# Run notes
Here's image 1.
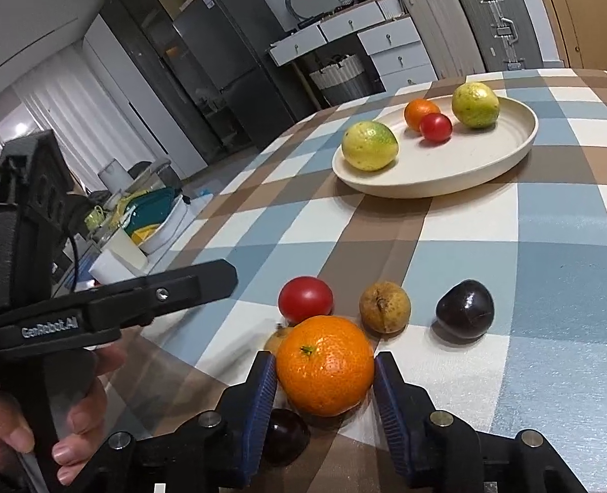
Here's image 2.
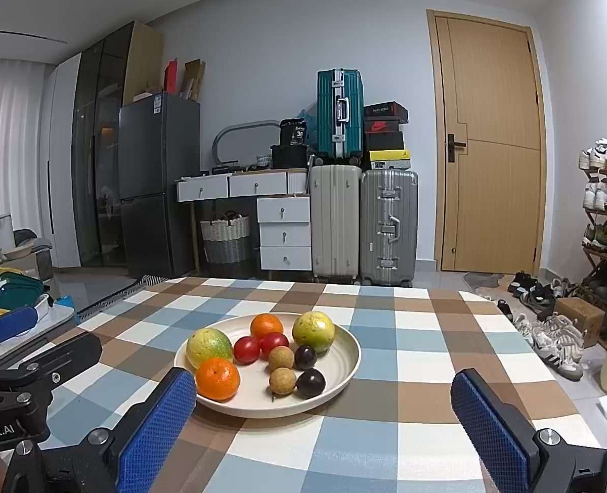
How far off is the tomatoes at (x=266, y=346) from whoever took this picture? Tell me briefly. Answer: Around 30.1 centimetres.
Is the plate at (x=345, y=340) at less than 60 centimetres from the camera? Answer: Yes
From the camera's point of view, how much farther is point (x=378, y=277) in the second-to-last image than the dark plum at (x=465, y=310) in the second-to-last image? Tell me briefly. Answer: Estimated 6.3 centimetres.
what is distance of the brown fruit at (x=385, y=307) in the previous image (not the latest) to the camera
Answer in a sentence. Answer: It's 12.8 centimetres away.
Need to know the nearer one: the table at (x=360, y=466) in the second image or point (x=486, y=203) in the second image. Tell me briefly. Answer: Looks like the table at (x=360, y=466) in the second image.
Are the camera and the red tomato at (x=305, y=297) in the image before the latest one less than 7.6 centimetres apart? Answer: No
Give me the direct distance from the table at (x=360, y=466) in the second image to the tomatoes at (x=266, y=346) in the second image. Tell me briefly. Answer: About 16.1 centimetres.
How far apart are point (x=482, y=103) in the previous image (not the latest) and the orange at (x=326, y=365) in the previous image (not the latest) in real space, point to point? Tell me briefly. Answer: Roughly 24.5 centimetres.
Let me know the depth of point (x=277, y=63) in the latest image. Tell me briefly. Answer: 207.0 centimetres or so.
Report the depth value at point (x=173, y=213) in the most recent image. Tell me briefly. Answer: About 207.9 centimetres from the camera.
